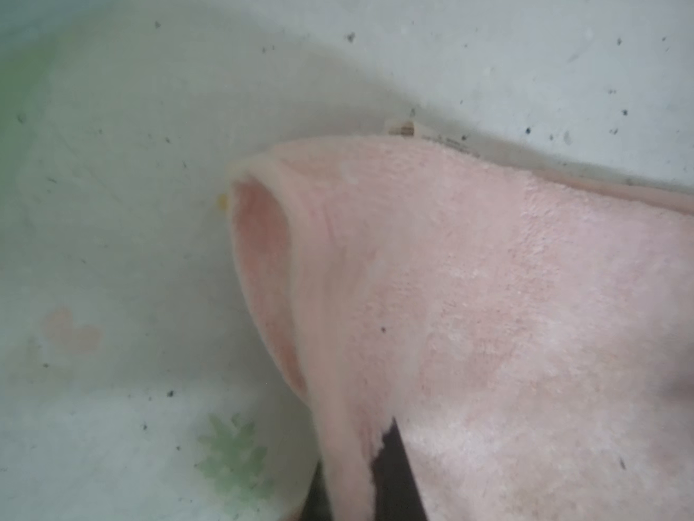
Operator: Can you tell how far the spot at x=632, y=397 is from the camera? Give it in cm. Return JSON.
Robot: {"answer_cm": 13.5}
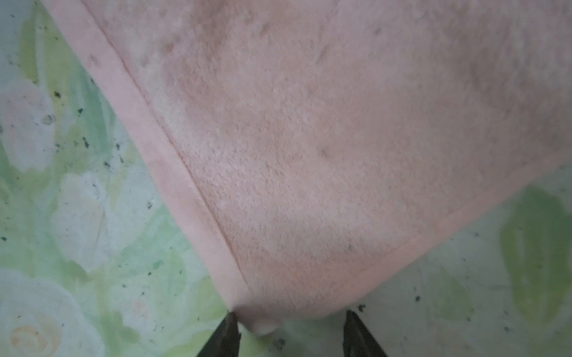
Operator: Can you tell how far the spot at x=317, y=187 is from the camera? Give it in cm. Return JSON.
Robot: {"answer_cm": 9.4}
